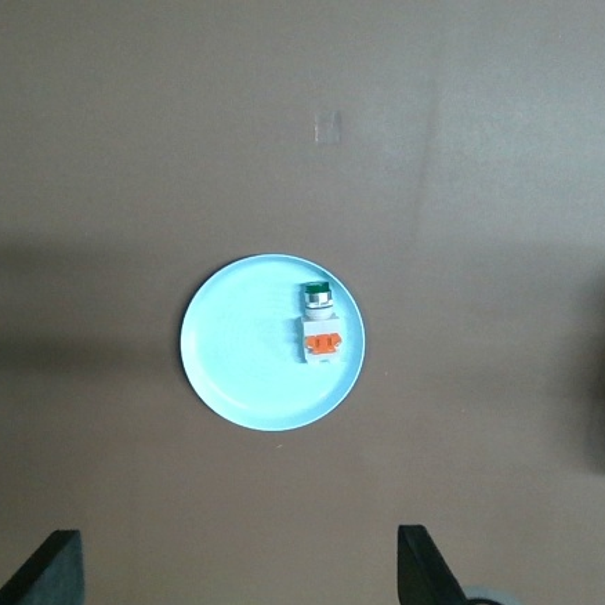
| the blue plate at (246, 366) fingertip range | 392 millimetres |
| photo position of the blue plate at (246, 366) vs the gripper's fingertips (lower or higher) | higher |
